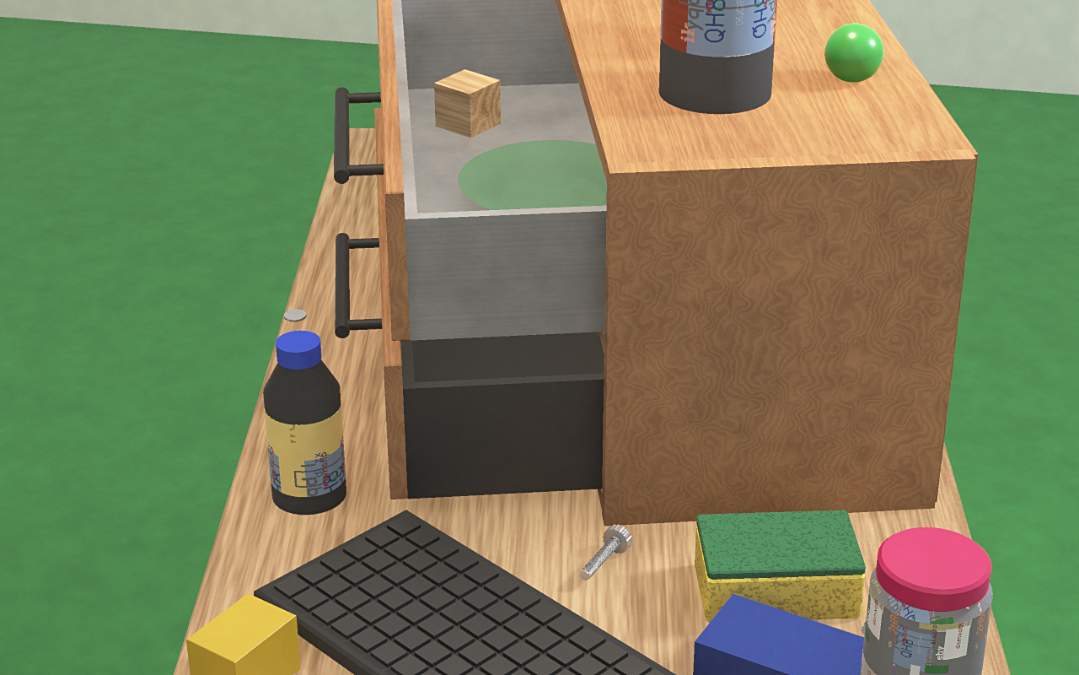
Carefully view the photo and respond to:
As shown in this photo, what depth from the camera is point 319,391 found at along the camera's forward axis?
128.3 cm

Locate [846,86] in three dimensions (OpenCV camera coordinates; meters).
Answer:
(0.209, -0.171, 1.301)

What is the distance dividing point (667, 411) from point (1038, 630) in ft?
4.999

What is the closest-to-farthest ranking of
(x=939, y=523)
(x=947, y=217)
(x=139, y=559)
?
1. (x=947, y=217)
2. (x=939, y=523)
3. (x=139, y=559)

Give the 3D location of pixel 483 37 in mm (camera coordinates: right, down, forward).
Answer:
(-47, -251, 1604)

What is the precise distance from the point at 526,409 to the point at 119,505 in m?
1.738

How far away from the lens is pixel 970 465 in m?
2.981

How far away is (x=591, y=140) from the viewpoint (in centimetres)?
152.6

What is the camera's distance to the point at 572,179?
145.2 cm

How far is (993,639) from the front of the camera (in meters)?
1.199

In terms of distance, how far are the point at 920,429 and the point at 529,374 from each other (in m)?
0.311

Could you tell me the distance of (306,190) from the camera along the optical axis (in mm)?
3870

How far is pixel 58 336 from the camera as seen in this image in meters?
3.348

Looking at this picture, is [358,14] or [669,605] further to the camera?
[358,14]

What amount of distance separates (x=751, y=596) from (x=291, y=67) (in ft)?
11.225

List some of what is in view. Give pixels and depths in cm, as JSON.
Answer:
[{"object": "plate", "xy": [536, 175], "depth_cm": 145.7}, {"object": "sponge", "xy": [781, 562], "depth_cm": 120.2}]

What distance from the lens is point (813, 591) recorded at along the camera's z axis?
1.204 metres

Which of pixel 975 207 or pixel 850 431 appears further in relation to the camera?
pixel 975 207
